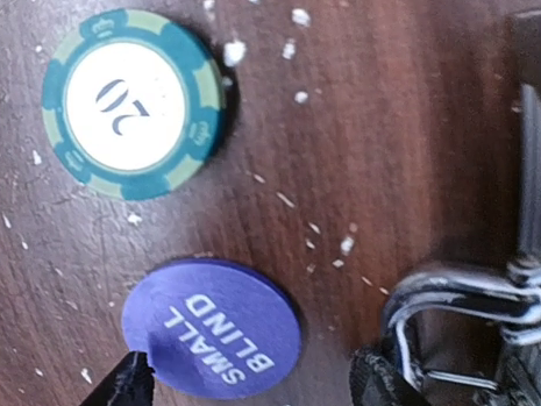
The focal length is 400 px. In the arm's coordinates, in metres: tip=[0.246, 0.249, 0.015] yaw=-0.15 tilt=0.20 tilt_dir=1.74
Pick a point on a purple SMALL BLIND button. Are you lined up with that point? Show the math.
Purple SMALL BLIND button: pixel (212, 326)
Spot straight below the gripper: (254, 363)
Offset right in the image ~ -0.011 m
Offset up in the image ~ 0.013 m
Image right, in the arm's axes = (cos(yaw), sin(yaw)) = (cos(-0.15), sin(-0.15)) = (0.989, -0.149)
Image up, in the arm's axes = (-sin(yaw), cos(yaw)) = (0.149, 0.989)
Move = offset right * image right + offset up * image up = -0.011 * (0.989, -0.149) + 0.013 * (0.149, 0.989) = (-0.009, 0.014) m
Goal = tip + move = (0.246, 0.249) + (-0.009, 0.014) = (0.237, 0.263) m
Length of the move = sqrt((-0.009)**2 + 0.014**2) = 0.017 m
Lined up (within 0.02 m)? 0.017 < 0.02, so yes
